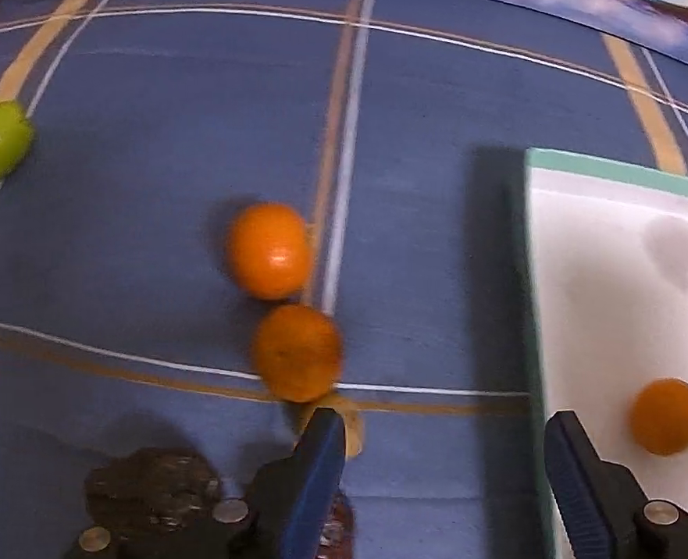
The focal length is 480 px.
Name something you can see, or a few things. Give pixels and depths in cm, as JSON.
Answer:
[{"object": "dark wrinkled fruit", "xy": [155, 489], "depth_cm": 14.6}, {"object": "blue plaid cloth", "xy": [159, 150], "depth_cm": 23.1}]

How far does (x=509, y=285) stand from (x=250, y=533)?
0.17 m

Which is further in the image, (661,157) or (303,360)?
(661,157)

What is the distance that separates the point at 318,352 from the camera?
0.562ft

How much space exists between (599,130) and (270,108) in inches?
7.84

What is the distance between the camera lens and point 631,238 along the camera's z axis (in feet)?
0.75

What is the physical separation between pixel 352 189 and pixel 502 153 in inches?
3.43

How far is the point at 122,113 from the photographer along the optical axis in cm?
23.9

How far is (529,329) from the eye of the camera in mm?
187

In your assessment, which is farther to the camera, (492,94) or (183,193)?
(492,94)

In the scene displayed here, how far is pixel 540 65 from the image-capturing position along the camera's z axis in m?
0.28

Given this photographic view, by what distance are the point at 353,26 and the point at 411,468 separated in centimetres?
25.9

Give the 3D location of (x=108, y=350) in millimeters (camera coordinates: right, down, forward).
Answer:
(-104, 30, 190)

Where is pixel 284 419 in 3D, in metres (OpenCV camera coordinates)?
(-0.025, 0.055, 0.185)

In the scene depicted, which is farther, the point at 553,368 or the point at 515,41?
the point at 515,41

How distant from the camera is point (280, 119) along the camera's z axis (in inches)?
9.57

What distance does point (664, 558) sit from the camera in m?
0.05

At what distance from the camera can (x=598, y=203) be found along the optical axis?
9.24 inches
